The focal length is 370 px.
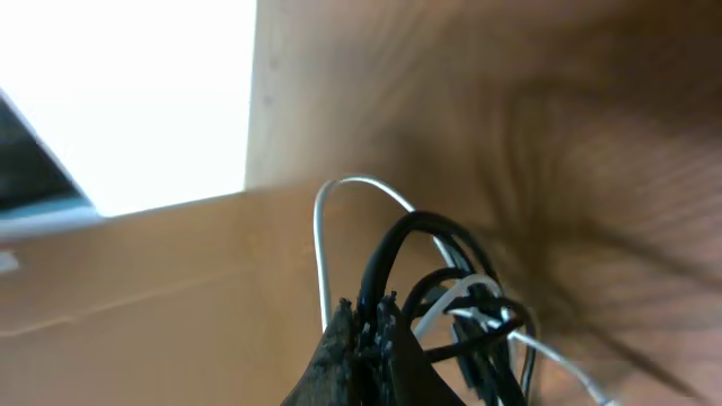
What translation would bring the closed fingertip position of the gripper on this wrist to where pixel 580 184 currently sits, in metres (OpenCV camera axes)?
(0.092, -0.042, 0.055)

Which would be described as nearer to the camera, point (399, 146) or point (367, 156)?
point (399, 146)

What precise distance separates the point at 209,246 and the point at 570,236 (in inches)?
37.18

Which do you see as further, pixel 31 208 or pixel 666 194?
pixel 31 208

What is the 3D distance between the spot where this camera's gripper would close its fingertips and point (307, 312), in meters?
0.569

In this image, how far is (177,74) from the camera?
24.02 inches

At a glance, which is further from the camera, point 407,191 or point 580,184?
point 407,191

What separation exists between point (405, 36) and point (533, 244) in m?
0.149

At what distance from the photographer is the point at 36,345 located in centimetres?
77.4

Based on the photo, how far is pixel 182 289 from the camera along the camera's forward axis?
0.900 metres

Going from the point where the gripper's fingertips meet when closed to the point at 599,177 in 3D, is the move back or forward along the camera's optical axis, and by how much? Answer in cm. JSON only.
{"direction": "forward", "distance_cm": 4.8}

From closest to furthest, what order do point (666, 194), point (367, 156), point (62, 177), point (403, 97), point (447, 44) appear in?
point (666, 194), point (447, 44), point (403, 97), point (367, 156), point (62, 177)

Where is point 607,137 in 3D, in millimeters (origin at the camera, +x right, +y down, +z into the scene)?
(94, -24, 137)

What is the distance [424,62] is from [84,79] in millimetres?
585

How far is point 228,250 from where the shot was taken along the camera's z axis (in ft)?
3.200

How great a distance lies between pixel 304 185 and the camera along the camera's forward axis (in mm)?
495

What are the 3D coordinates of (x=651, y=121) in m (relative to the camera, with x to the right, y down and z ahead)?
(0.100, -0.027, 0.123)

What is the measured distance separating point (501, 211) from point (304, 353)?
649mm

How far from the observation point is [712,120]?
110 mm

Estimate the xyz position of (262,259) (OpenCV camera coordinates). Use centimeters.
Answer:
(-25.0, 15.4, 95.9)

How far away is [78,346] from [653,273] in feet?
3.344

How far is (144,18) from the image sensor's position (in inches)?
19.92

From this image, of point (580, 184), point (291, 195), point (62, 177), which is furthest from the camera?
point (62, 177)

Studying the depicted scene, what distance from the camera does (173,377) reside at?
2.692ft

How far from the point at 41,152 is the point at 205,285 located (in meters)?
0.445

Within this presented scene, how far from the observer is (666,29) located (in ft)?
0.376

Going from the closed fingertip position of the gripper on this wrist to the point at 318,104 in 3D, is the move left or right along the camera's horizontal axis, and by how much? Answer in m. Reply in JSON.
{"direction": "left", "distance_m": 0.041}
